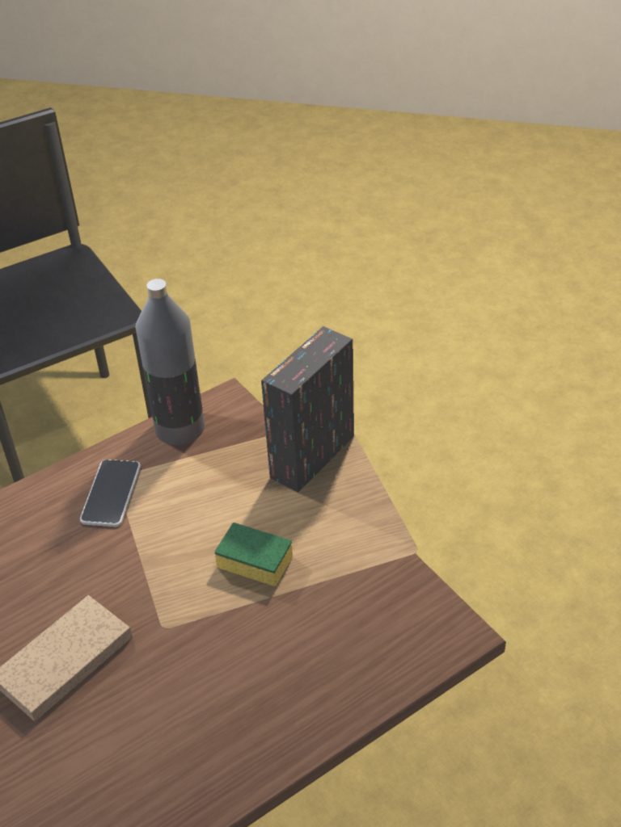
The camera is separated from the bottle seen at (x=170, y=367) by 1.8 m.
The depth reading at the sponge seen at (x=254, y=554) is 1.7 m.
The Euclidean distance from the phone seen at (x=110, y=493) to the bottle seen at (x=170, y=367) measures 0.2 m.
